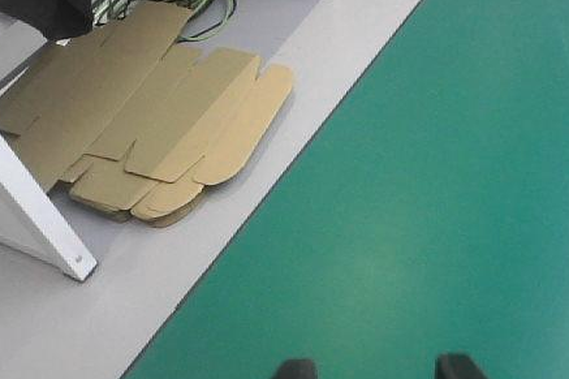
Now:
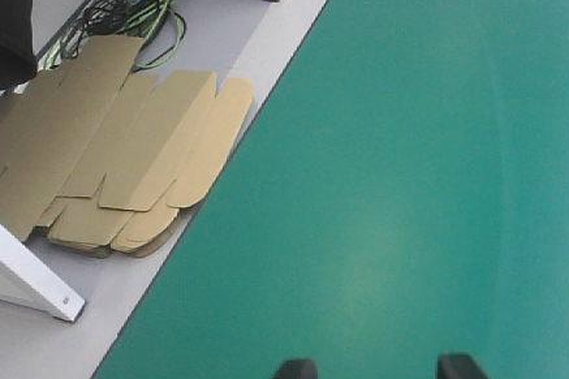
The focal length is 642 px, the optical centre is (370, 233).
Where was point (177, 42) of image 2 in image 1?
[225, 19]
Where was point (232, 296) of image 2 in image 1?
[289, 291]
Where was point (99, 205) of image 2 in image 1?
[125, 169]
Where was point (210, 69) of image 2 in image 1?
[253, 52]
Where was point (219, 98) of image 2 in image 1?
[259, 81]
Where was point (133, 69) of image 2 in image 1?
[177, 40]
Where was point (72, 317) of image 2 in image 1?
[82, 276]
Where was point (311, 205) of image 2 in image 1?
[378, 211]
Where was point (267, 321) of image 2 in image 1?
[322, 322]
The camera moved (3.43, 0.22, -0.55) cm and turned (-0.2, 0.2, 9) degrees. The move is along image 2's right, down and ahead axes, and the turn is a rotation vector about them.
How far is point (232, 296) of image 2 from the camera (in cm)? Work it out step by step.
Same point in image 1: (289, 291)
Lens distortion: small
Corrected for the turn = (289, 291) rotated by (0.2, -0.2, -9) degrees = (297, 301)
Disparity in x = 297 − 232 = 65 px
Pixels from centre = 297 − 370 = -73 px
Depth = (focal length × move right − pixels from centre × move ahead) ÷ disparity = (642 × 3.43 − (-73) × (-0.55)) ÷ 65 = (2202.06 − 40.15) ÷ 65 = 2161.91 ÷ 65 = 33.3 cm
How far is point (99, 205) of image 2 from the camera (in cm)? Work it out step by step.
Same point in image 1: (125, 169)
Lens distortion: small
Corrected for the turn = (125, 169) rotated by (0.2, -0.2, -9) degrees = (115, 206)
Disparity in x = 115 − 99 = 16 px
Pixels from centre = 115 − 370 = -255 px
Depth = (focal length × move right − pixels from centre × move ahead) ÷ disparity = (642 × 3.43 − (-255) × (-0.55)) ÷ 16 = (2202.06 − 140.25) ÷ 16 = 2061.81 ÷ 16 = 128.9 cm
